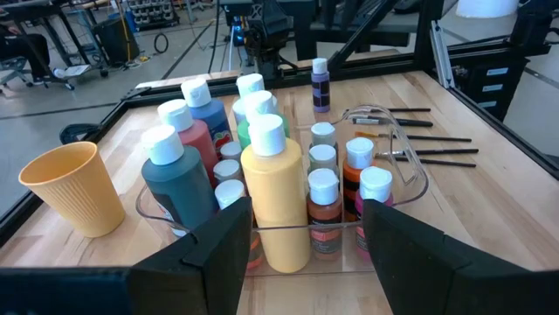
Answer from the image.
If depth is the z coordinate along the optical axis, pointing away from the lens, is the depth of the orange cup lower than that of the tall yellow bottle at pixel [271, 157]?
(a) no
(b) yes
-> (a)
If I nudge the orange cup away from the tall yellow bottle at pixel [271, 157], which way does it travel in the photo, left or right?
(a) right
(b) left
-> (b)
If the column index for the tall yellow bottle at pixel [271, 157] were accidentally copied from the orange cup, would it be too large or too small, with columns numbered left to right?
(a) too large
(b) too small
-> (b)
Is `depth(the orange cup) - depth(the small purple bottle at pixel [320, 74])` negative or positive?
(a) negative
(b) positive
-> (a)
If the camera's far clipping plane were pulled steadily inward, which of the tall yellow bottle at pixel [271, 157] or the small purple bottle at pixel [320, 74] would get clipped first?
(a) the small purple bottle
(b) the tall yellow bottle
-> (a)
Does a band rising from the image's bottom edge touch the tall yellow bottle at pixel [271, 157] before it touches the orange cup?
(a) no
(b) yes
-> (a)
